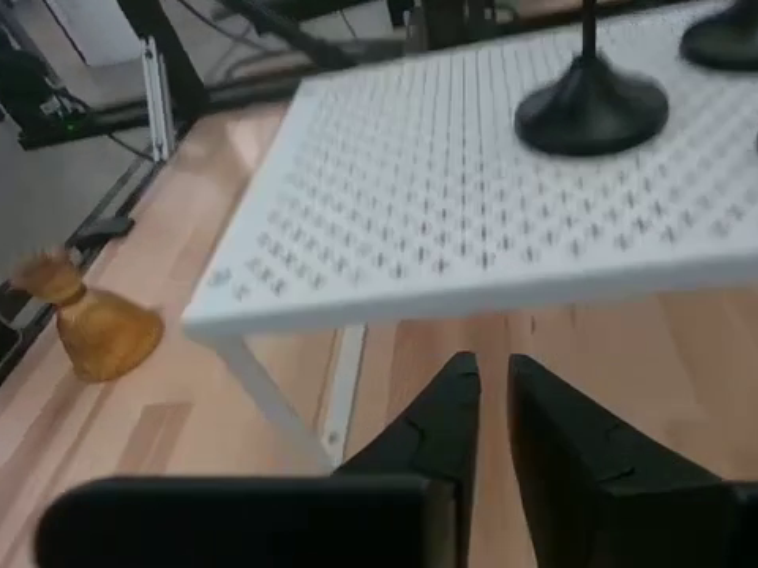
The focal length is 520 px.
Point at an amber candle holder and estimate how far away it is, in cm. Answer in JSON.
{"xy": [108, 328], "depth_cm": 36.9}
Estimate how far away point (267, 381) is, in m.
0.22
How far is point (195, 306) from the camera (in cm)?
19.8
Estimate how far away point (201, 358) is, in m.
0.37
